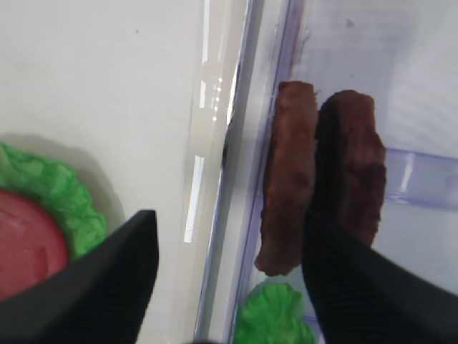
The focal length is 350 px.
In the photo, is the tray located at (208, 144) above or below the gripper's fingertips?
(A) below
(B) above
B
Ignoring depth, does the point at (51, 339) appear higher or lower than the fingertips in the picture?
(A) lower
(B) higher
A
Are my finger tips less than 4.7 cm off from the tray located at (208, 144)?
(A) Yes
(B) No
B
